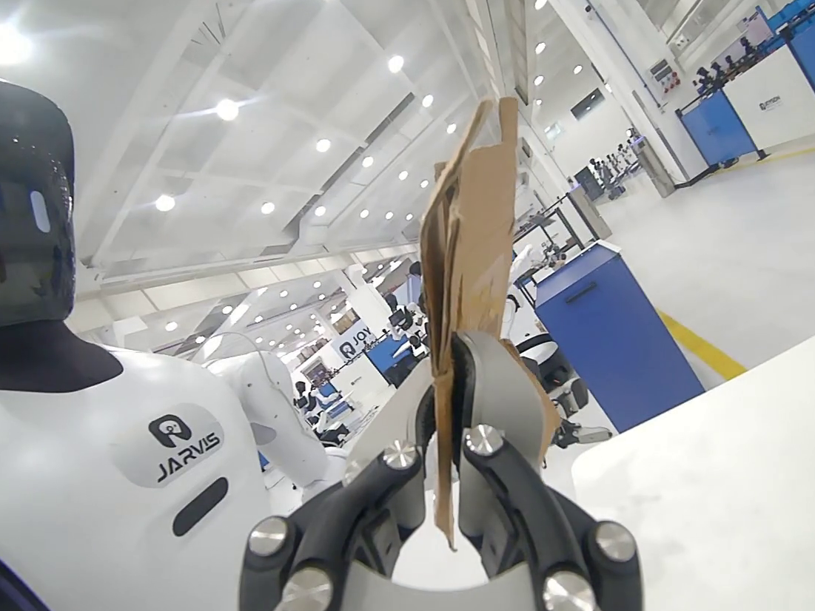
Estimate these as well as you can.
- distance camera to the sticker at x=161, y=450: 29.6 cm
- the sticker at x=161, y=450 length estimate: 9.5 cm
